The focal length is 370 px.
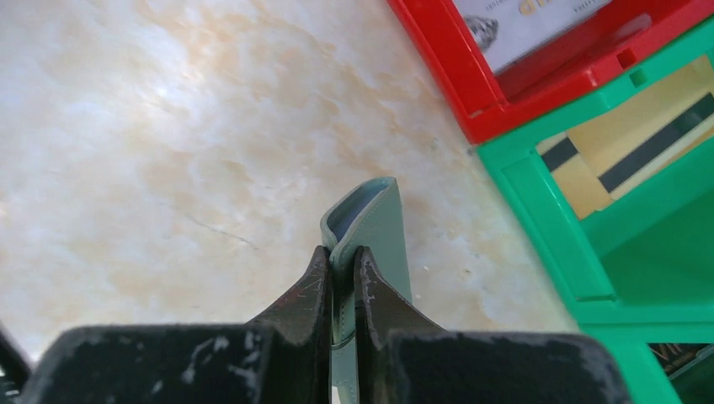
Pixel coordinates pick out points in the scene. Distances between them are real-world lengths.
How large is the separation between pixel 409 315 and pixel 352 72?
7.02 inches

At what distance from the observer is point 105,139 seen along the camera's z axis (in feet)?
0.73

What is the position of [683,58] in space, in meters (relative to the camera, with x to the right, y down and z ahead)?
(0.138, -0.062, 0.152)

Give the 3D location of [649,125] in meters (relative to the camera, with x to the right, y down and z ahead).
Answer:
(0.177, -0.048, 0.218)

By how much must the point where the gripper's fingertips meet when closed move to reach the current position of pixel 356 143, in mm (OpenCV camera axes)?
(4, -59, 79)

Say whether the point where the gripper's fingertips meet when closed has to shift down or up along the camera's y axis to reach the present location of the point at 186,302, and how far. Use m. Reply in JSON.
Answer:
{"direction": "down", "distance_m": 0.042}

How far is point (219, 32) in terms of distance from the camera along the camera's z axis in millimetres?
219

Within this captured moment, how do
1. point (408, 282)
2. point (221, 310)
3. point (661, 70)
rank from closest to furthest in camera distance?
point (661, 70)
point (408, 282)
point (221, 310)

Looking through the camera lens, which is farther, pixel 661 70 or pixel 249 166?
pixel 249 166

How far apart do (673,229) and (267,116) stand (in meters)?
0.26

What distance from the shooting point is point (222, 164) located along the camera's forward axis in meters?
0.23

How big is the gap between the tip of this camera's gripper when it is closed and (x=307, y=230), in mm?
86

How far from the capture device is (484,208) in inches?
9.22

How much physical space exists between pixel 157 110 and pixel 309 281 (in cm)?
17.8

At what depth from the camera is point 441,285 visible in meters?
0.24

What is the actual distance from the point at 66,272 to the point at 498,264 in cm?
27.6

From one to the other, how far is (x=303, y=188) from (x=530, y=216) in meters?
0.13

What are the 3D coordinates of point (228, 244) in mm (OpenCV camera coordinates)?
(-81, 25, 229)

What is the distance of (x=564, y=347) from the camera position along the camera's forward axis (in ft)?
0.11

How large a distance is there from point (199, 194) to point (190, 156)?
24 millimetres

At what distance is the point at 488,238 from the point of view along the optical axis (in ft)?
0.77

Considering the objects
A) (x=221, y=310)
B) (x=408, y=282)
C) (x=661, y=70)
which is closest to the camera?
(x=661, y=70)

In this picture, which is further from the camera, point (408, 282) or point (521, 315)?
point (521, 315)

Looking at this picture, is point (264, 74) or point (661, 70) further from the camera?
point (264, 74)

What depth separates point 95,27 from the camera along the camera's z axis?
0.709 ft

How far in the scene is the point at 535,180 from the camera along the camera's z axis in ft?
0.62

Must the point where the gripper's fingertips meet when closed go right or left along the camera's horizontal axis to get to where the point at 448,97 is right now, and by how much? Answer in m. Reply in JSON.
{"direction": "right", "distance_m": 0.054}
